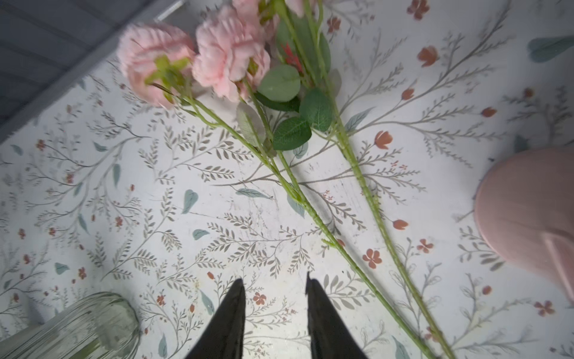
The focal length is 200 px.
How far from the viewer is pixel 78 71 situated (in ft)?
0.934

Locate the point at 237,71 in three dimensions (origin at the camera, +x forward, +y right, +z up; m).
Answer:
(0.170, -0.034, 0.082)

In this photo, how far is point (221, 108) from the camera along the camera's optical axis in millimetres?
227

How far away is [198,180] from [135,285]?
6.65 inches

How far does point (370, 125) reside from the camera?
7.39 inches

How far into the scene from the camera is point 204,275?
243mm

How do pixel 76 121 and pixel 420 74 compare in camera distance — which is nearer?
pixel 420 74

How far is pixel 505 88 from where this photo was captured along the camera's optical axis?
0.161m

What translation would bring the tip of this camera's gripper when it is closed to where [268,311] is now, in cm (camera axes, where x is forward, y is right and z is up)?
(12.8, -1.1, -9.0)

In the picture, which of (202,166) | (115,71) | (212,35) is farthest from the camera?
(115,71)

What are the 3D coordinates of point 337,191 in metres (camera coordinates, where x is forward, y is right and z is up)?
(0.198, 0.059, -0.014)

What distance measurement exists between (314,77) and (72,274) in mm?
428

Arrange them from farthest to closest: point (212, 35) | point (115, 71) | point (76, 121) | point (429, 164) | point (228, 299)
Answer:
point (76, 121), point (115, 71), point (429, 164), point (212, 35), point (228, 299)

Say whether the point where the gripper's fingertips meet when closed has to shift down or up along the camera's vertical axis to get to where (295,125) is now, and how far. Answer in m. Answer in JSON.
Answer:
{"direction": "up", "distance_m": 0.094}

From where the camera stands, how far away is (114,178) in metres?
0.274

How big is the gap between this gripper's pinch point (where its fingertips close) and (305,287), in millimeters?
132

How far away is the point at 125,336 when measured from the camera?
25.0 centimetres

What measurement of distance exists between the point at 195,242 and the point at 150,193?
0.279ft

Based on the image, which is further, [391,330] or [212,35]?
[391,330]

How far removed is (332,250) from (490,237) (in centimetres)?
12.7

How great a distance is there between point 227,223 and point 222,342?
0.176 metres

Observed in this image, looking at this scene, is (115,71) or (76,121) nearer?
(115,71)

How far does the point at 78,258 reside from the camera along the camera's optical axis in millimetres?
300

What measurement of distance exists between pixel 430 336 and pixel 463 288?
0.165ft

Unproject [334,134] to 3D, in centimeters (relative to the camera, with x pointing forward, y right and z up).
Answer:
(19.3, 5.4, 3.8)

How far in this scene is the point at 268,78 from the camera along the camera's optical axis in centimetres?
18.7

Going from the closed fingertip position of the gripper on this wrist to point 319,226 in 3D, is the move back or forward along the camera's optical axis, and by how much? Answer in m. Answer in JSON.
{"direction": "forward", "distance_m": 0.098}
